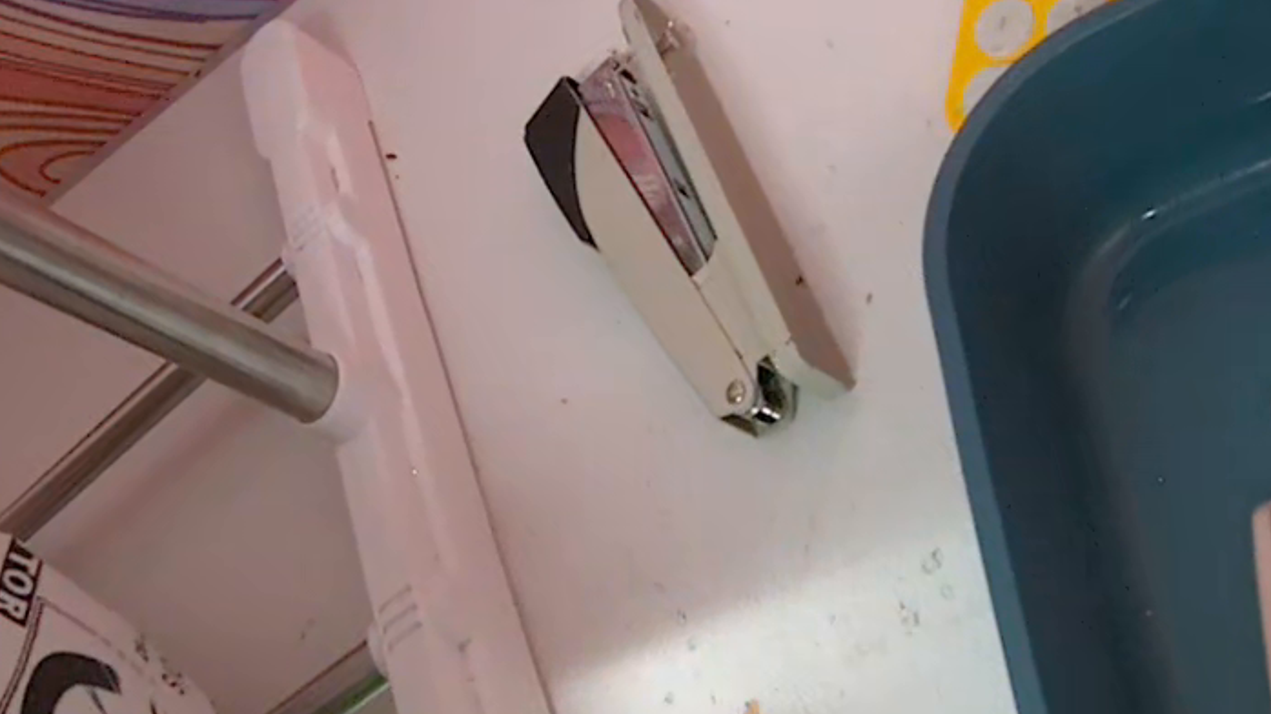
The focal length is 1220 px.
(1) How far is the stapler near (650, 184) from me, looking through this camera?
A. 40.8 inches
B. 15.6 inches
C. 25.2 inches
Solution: B
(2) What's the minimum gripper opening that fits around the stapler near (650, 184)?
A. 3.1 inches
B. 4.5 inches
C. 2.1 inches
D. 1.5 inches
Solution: C
